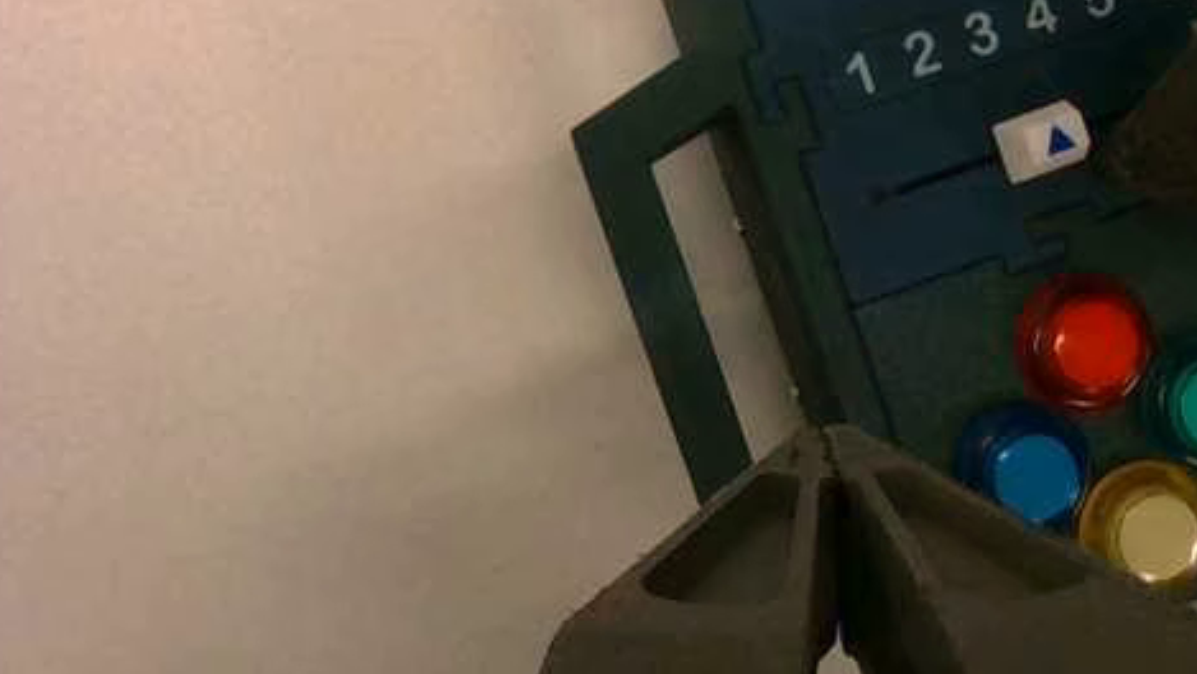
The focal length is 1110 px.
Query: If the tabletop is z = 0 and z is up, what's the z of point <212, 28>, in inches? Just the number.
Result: 0.0
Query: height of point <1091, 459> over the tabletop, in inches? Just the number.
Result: 3.4
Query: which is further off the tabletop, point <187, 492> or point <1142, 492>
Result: point <1142, 492>
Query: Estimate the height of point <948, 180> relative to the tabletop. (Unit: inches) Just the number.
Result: 3.4
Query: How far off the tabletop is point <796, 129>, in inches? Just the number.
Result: 3.4
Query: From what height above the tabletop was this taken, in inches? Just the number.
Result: 13.3
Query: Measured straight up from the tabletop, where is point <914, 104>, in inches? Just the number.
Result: 3.4
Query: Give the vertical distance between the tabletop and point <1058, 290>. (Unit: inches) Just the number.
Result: 3.5
